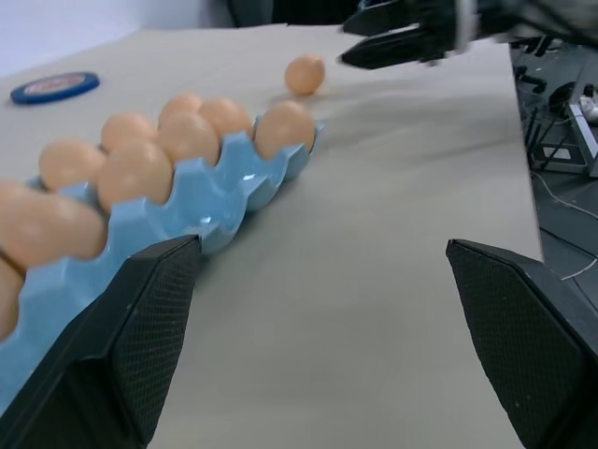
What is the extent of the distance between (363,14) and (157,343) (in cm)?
41.7

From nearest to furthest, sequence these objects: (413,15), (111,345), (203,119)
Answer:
1. (111,345)
2. (203,119)
3. (413,15)

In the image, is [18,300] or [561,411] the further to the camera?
[18,300]

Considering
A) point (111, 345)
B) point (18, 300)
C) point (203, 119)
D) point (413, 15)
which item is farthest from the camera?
point (413, 15)

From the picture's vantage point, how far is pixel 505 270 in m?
0.076

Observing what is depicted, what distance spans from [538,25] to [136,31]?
2.706 ft

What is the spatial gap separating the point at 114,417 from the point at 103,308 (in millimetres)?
18

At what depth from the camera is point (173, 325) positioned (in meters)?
0.079

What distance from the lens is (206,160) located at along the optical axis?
24.3 cm

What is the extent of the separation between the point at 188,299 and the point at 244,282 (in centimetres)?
11.2

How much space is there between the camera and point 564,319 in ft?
0.202

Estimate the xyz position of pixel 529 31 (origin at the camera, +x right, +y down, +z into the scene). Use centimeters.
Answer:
(19.9, -16.8, 31.4)

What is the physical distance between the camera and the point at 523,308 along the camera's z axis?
70 mm

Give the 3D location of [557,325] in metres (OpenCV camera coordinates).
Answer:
(0.044, 0.017, 0.062)

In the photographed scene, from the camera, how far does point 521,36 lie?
32.0 cm

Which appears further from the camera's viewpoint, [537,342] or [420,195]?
[420,195]

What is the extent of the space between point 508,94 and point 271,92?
265 millimetres

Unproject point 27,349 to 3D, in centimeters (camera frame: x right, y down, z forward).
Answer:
(-10.5, 4.8, 14.1)

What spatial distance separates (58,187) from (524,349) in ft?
0.780

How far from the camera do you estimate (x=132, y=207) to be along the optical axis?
0.181 metres

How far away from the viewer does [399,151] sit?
0.306 metres

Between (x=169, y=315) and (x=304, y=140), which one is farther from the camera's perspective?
(x=304, y=140)

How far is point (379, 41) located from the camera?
1.163 feet
